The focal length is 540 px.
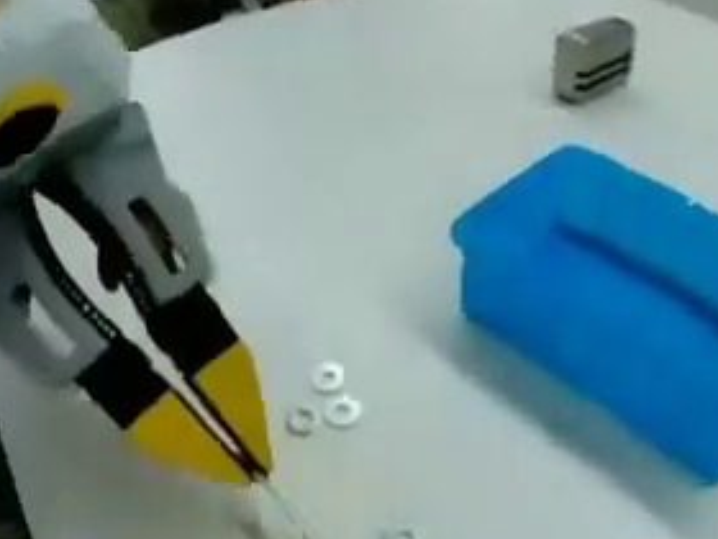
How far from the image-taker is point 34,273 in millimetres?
138

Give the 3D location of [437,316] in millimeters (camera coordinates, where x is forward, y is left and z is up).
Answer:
(271, -39, -24)

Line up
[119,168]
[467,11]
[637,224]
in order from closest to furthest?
[119,168], [637,224], [467,11]

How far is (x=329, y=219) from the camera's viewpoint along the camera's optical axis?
33.8 cm

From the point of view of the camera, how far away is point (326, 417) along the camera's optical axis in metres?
0.229

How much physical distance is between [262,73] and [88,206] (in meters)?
0.441

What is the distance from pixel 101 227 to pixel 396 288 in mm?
168

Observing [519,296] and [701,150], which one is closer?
[519,296]

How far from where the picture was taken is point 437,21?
65.7 centimetres

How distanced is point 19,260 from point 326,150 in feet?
0.960

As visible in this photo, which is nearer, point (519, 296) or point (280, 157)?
point (519, 296)

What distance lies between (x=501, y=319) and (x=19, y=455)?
0.796 feet

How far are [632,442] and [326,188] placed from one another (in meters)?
0.247

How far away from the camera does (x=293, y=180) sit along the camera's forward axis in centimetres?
37.3

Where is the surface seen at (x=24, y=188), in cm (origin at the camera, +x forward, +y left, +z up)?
(13.5, 9.6, 2.5)

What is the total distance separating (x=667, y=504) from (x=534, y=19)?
669 millimetres

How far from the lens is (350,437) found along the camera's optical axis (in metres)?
0.221

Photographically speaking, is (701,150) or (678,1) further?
(678,1)

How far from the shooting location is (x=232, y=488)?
0.672 ft

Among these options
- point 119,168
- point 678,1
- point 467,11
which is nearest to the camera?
point 119,168

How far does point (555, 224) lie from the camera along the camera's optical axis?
12.22 inches

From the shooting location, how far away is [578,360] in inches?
8.61

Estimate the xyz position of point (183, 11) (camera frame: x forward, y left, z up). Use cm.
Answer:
(229.1, 82.3, 124.5)
